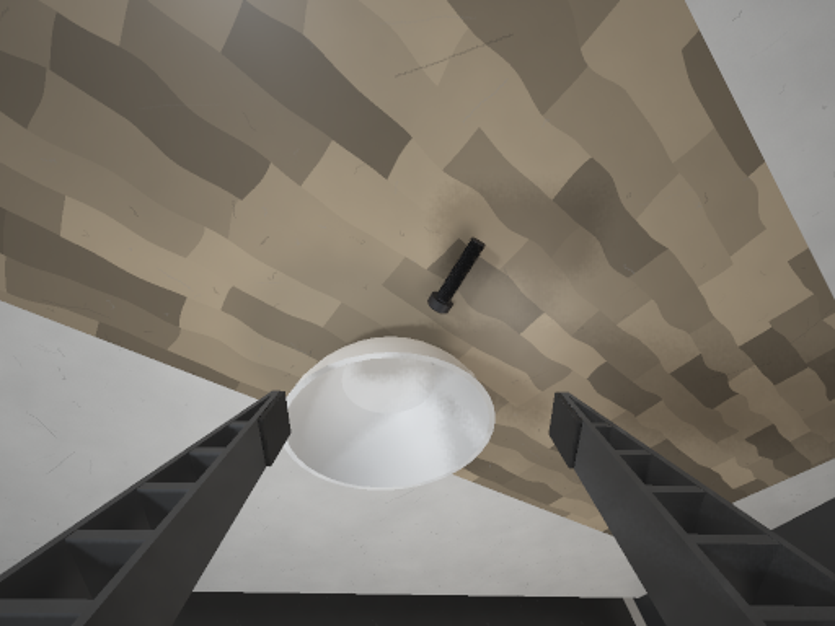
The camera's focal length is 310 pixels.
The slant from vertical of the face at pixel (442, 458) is 18°.
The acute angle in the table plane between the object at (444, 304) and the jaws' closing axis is 62°.
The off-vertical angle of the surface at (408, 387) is 90°.
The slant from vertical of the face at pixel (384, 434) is 42°.
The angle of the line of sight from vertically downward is 33°.
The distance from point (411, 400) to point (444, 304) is 3.1 inches.
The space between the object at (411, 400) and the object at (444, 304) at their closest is 0.6 inches.
